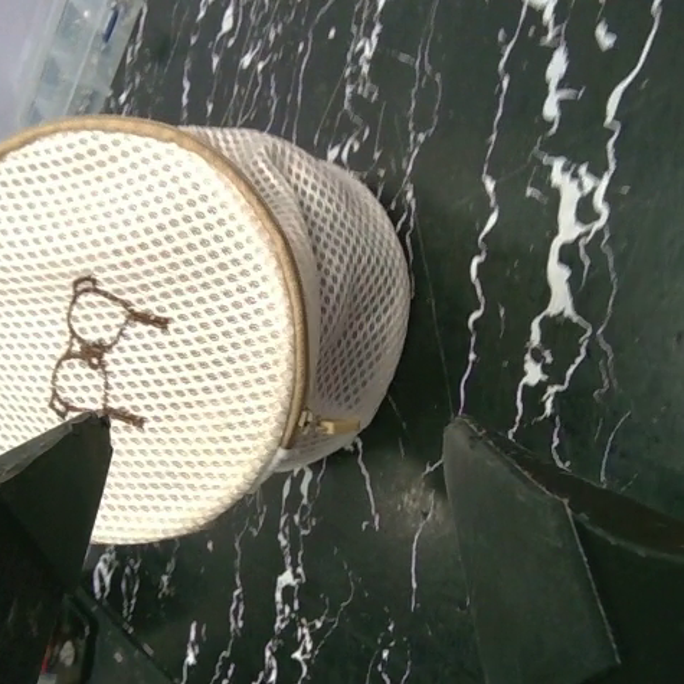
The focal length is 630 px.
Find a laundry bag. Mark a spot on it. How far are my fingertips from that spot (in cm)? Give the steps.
Where the fingertips would meet: at (271, 426), depth: about 14.9 cm
Laundry bag: at (157, 281), depth: about 21.6 cm
Forward = object depth - fingertip depth = 21.6 - 14.9 = 6.7 cm
Right of the fingertips: about -4.3 cm
Down from the fingertips: about -4.2 cm
Straight-line distance = sqrt(forward^2 + right^2 + down^2) = sqrt(6.7^2 + (-4.3)^2 + (-4.2)^2) = 9.0 cm
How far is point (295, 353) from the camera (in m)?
0.209
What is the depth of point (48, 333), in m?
0.229
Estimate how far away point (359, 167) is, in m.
0.329
